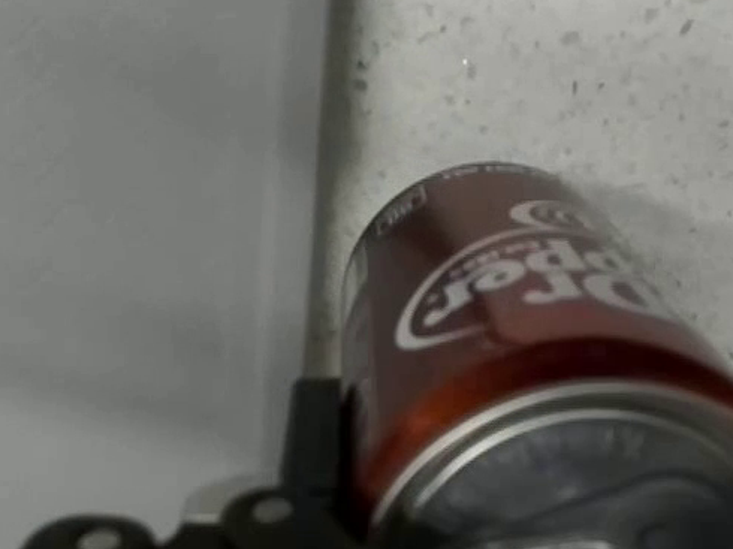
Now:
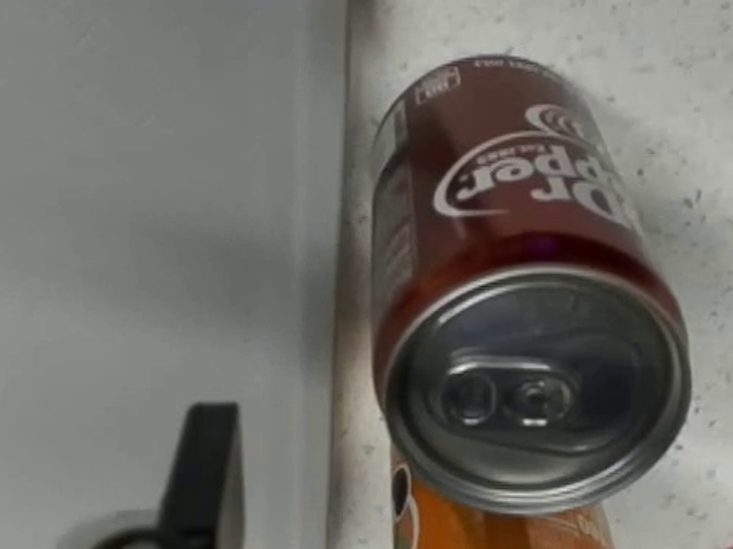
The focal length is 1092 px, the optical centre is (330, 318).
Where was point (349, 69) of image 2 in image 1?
[322, 175]
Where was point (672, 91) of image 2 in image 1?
[666, 211]
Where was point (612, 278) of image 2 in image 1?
moved
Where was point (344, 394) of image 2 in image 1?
hidden
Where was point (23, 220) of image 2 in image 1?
out of view
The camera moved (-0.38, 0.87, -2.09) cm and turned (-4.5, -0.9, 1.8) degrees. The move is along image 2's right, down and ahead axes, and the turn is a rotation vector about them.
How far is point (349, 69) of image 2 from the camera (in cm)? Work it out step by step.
Same point in image 1: (322, 175)
Lens distortion: small
With the camera's turn undone = (322, 175) rotated by (4.5, 0.9, -1.8) degrees = (333, 87)
Parallax in y = 87 - 69 = 18 px
Pixels from centre = 87 - 318 = -231 px
Depth = (focal length * move down - pixels from centre * move ahead) / parallax = (1092 * 0.87 - (-231) * (-2.09)) / 18 = (950.04 - 482.79) / 18 = 467.25 / 18 = 26.0 cm
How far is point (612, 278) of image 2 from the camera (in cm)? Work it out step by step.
Same point in image 1: it moved, so can't triangulate
Estimated depth ≈ 17.7 cm
